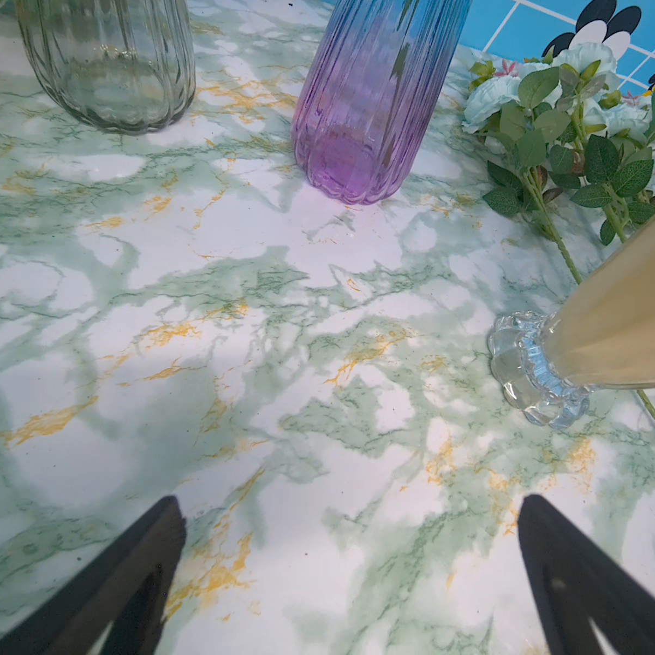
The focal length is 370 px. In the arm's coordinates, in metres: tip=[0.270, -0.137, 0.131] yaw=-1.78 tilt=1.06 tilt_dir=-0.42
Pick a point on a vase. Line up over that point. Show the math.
Vase: pixel (390, 42)
Spot straight below the gripper: (267, 531)
Error right in the picture ~ 0.033 m
Error up in the picture ~ 0.254 m
Picture right, in the arm's axes = (cos(yaw), sin(yaw)) = (cos(-1.78), sin(-1.78)) = (-0.208, -0.978)
Picture up, in the arm's axes = (-sin(yaw), cos(yaw)) = (0.978, -0.208)
Move = error right * picture right + error up * picture up = 0.033 * (-0.208, -0.978) + 0.254 * (0.978, -0.208) = (0.242, -0.085) m
Goal = tip + move = (0.270, -0.137) + (0.242, -0.085) = (0.512, -0.222) m
Length of the move = sqrt(0.242**2 + (-0.085)**2) = 0.256 m
Lined up already (within 0.02 m)? 0.256 >= 0.02, so no
